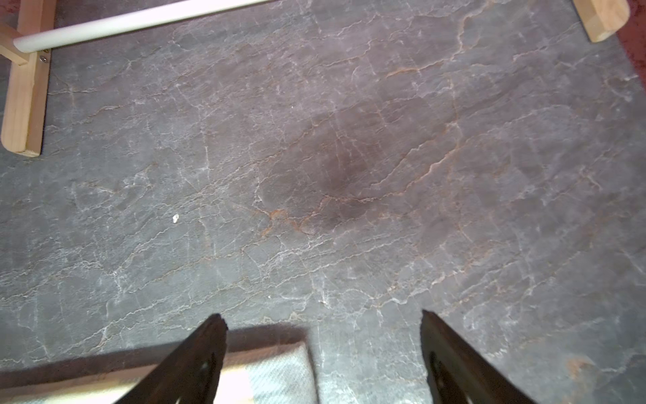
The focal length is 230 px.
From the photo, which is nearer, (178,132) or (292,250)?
(292,250)

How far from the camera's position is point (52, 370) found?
0.195m

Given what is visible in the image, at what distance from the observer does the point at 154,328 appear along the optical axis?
19.7 centimetres

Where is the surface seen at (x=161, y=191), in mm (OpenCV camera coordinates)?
(-154, -6, 221)

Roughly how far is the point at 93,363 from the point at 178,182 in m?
0.159

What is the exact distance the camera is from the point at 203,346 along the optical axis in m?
0.077

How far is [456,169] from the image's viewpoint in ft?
0.671

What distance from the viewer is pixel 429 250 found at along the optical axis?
19.4 centimetres

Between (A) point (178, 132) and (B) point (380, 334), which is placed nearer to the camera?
(B) point (380, 334)

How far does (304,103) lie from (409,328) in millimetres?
211

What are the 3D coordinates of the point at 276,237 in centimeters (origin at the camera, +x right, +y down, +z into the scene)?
(-3.9, 3.3, 20.5)

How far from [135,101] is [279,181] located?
18.2cm

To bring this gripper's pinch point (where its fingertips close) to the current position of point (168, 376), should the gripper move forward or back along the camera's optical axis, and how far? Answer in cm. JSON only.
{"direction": "back", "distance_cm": 3.3}

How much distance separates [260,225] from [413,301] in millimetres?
145

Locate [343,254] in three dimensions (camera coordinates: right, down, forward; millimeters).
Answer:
(21, 46, 198)

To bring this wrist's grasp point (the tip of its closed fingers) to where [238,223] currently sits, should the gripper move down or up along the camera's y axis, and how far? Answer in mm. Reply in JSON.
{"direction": "up", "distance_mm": 29}

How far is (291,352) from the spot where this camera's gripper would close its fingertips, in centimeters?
10.0

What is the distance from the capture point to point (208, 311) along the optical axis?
19.6 centimetres

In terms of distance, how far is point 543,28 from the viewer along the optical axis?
0.741ft

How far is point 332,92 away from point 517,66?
18.2cm

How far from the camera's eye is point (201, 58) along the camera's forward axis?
0.247 metres

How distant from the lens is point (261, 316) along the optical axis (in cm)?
19.3

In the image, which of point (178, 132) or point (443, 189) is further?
point (178, 132)

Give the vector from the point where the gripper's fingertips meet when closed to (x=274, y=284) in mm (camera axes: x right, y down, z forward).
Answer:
(-39, 19, 102)

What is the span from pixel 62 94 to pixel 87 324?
23.1cm
